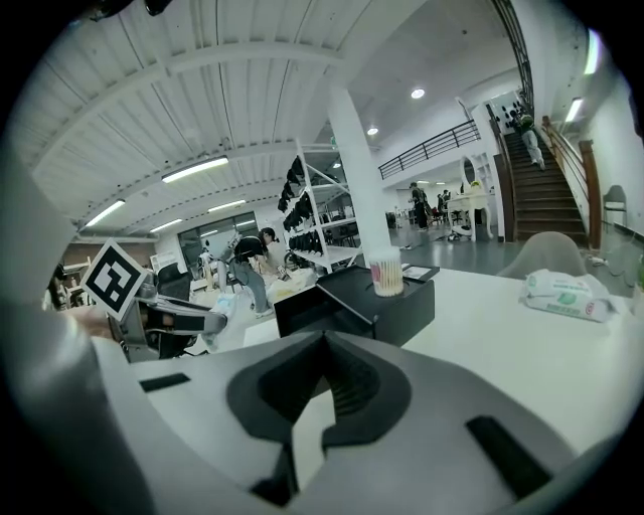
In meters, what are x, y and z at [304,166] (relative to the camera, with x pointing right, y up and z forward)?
(-0.222, 0.950, 1.435)

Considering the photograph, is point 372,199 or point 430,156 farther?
point 430,156

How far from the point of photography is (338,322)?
32.3 cm

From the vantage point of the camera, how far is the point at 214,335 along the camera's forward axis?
0.551 feet

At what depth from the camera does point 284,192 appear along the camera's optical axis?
2322mm

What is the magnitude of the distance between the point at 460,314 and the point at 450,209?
353.9 cm

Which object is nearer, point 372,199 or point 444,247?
point 372,199

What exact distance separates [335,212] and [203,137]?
4883mm

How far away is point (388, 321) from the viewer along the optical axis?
7.54 inches

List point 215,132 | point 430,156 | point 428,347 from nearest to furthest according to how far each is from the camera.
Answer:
point 428,347
point 215,132
point 430,156

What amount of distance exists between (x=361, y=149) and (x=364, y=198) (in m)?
0.554

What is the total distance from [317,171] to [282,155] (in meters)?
2.353

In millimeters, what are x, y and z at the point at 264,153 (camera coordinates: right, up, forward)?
(-1189, 2016, 2479)

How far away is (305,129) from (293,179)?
4.913 feet

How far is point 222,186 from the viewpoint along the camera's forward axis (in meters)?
3.576

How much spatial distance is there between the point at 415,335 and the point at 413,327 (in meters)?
0.022

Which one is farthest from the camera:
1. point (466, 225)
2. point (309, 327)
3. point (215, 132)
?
point (466, 225)

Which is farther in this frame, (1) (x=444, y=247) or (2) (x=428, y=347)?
(1) (x=444, y=247)

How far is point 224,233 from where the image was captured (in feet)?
14.118

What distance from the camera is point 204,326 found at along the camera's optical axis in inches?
6.20

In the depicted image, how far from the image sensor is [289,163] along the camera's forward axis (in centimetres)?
353.8

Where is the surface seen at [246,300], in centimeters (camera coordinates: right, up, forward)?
(-168.1, -90.2, 292.8)

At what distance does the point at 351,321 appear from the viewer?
308 millimetres
